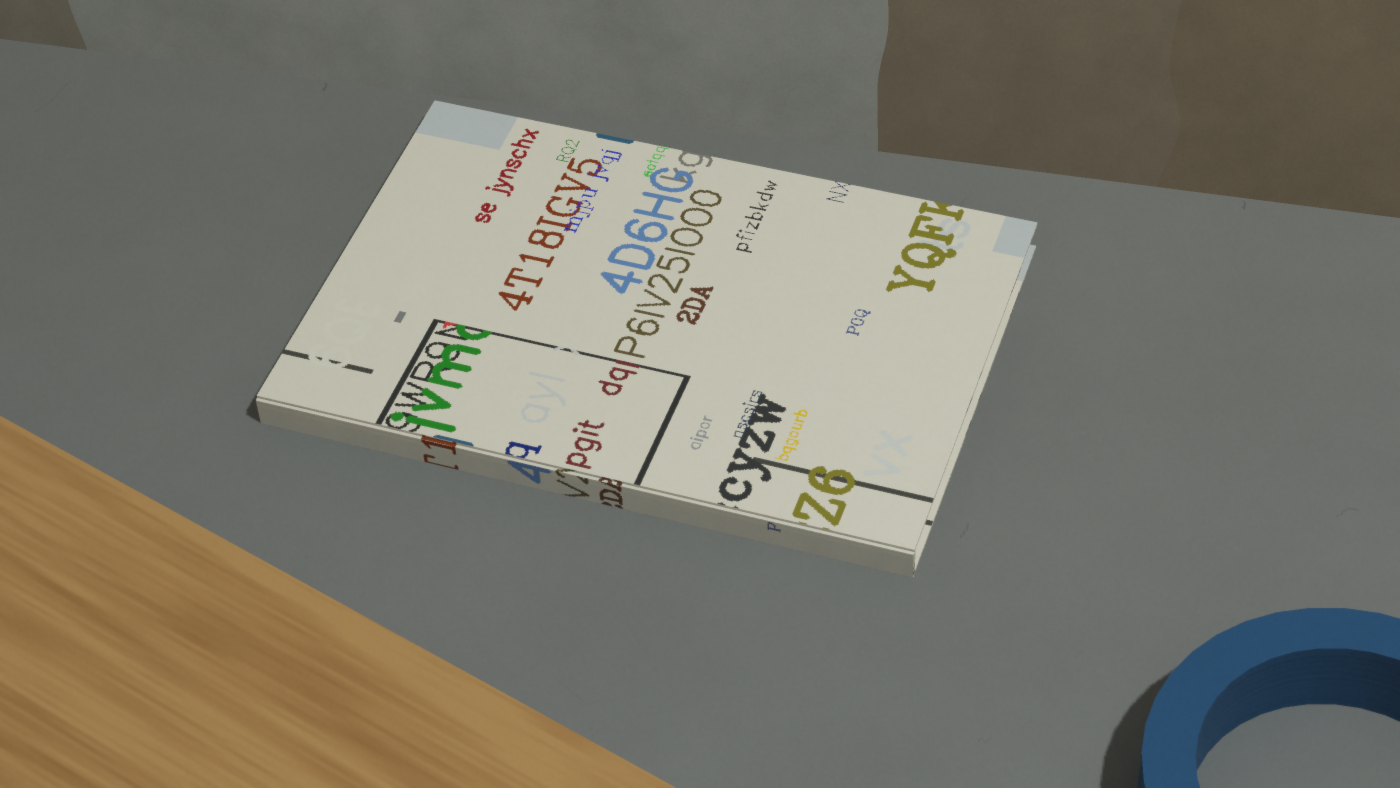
If you stretched a string from the book seen at column 660, row 333 straight to pixel column 426, row 465, how long would it be? Measure in cm. 7.9 centimetres.
Which is closer to the camera if you compare pixel column 426, row 465 and pixel column 769, row 132? Pixel column 426, row 465.
I'd like the distance from the camera to the book seen at column 660, row 333. Measure in cm. 83.9 centimetres.
Pixel column 1080, row 169 is how far from the camera? Measure in cm. 117.6 centimetres.
